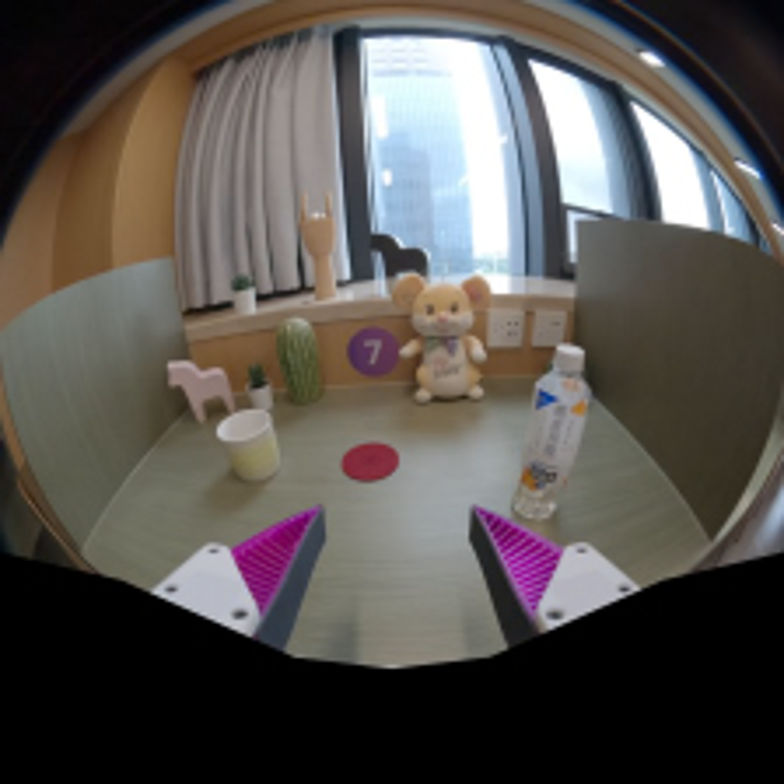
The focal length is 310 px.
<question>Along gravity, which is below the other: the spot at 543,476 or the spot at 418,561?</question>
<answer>It's the spot at 418,561.</answer>
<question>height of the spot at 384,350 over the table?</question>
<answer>It's 3.3 inches up.</answer>
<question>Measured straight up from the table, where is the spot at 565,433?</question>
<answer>Its height is 5.3 inches.</answer>
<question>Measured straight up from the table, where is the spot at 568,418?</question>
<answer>Its height is 6.0 inches.</answer>
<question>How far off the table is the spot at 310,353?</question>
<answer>Its height is 4.5 inches.</answer>
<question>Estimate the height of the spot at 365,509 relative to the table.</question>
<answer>It's 0.0 inches up.</answer>
